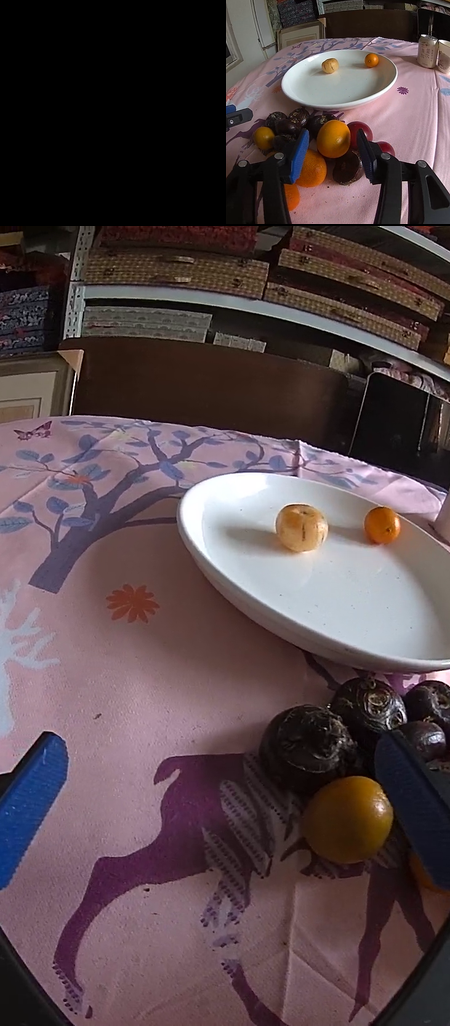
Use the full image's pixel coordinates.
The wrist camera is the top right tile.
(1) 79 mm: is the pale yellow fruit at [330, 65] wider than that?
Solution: No
